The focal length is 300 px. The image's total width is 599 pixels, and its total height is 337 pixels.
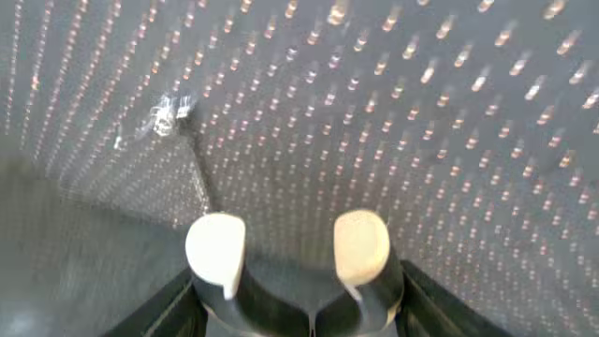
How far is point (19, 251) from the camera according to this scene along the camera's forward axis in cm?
29.0

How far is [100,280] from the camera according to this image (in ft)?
0.897

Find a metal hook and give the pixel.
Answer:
[168, 111]

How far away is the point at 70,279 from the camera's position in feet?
0.923

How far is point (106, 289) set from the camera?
274 millimetres
